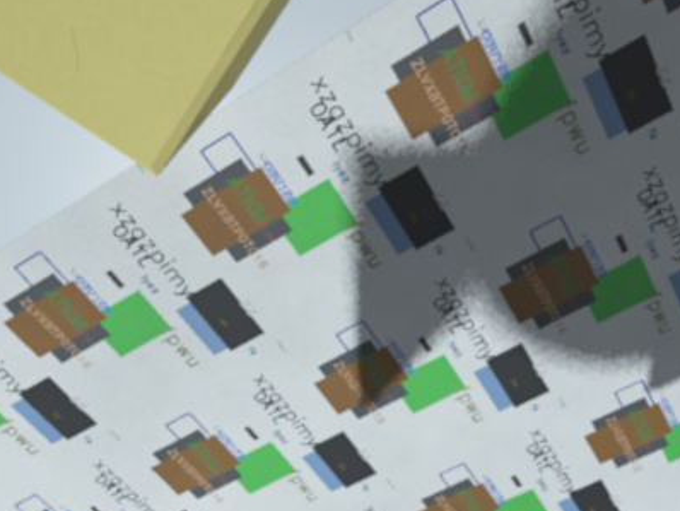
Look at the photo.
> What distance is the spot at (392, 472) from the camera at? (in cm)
roughly 18 cm
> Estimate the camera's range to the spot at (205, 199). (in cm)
roughly 16 cm
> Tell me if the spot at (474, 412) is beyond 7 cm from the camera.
yes
